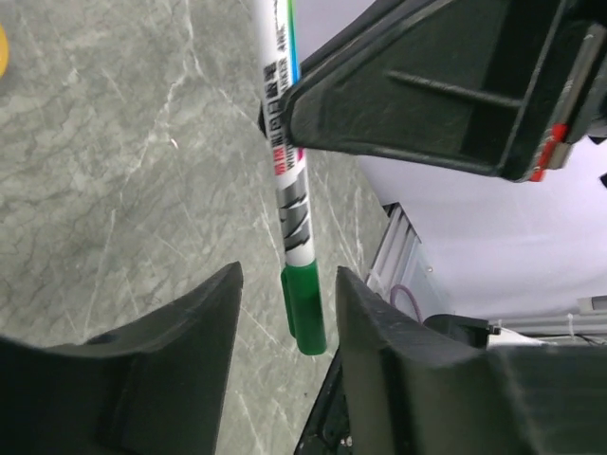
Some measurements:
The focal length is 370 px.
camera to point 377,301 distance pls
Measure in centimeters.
Roughly 10.3 centimeters
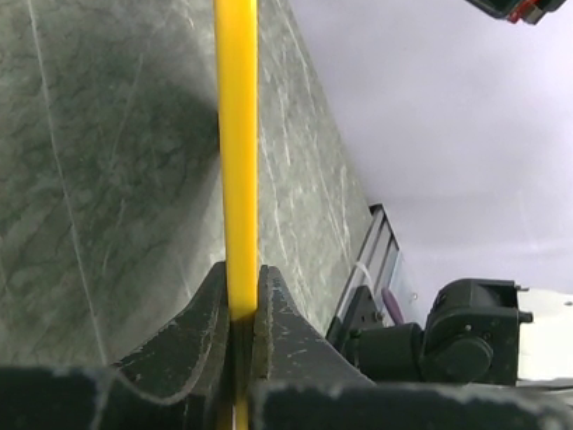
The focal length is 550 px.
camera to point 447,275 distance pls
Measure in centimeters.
Roughly 77.4 centimeters
